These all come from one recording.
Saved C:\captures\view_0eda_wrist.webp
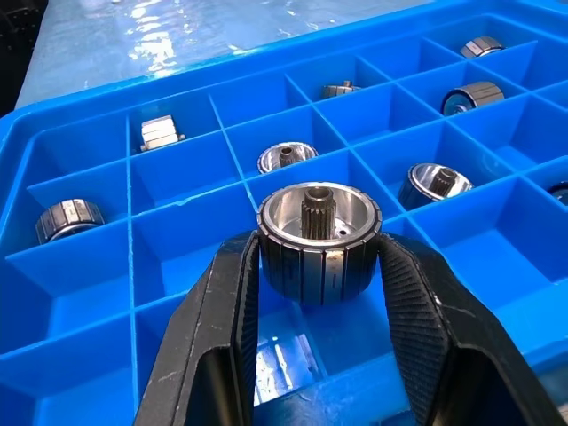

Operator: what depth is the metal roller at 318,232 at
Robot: 0.097 m
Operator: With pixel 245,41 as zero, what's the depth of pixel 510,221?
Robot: -0.207 m
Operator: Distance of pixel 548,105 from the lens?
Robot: 0.169 m
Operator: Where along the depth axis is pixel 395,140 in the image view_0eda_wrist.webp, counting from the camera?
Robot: 0.166 m
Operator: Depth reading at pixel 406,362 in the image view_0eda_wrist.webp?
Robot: 0.074 m
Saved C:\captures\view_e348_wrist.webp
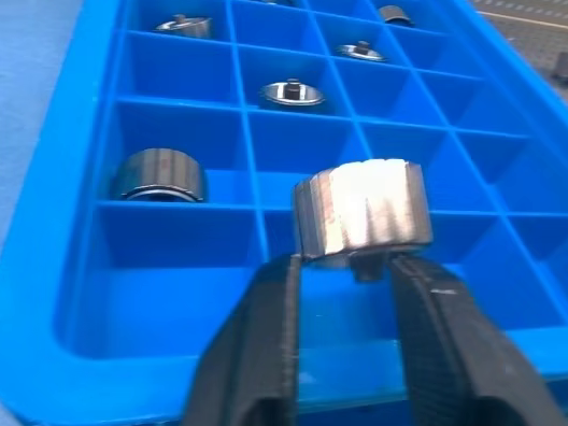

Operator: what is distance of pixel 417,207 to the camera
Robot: 0.098 m
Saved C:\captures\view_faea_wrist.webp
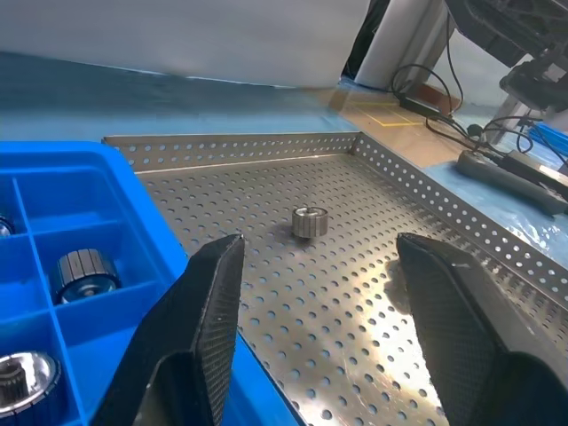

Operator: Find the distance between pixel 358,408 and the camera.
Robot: 0.217 m
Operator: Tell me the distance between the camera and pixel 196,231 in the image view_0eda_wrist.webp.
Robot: 0.153 m
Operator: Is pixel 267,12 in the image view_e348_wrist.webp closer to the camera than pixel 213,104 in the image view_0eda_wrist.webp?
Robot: no
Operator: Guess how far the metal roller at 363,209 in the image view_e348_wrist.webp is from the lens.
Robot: 0.095 m
